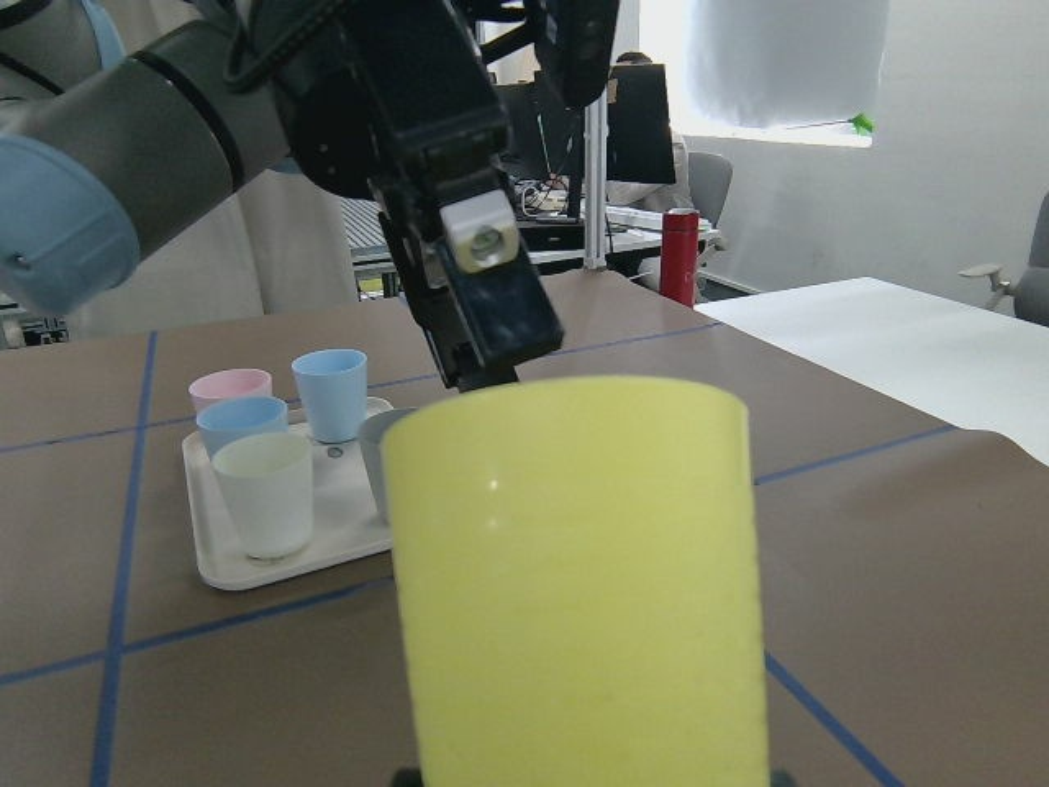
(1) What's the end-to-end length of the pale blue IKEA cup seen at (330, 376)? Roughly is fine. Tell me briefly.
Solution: 10 centimetres, roughly.
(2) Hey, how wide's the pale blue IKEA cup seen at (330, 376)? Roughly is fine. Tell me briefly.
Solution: Looks like 7 centimetres.
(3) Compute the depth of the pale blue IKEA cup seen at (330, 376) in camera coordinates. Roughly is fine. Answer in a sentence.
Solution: Its depth is about 77 centimetres.
